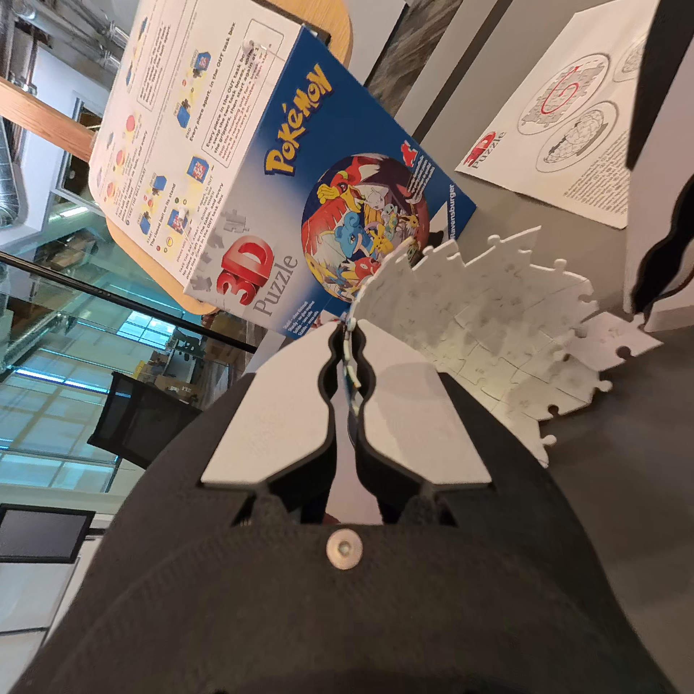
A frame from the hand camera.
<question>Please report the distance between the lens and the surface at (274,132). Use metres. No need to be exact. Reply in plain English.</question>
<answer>The surface at (274,132) sits about 0.20m away.</answer>
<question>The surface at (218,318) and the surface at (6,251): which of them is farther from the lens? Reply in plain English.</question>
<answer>The surface at (218,318), it's more distant.</answer>
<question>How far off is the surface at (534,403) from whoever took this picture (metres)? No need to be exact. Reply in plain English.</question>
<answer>I'd say 0.17m.</answer>
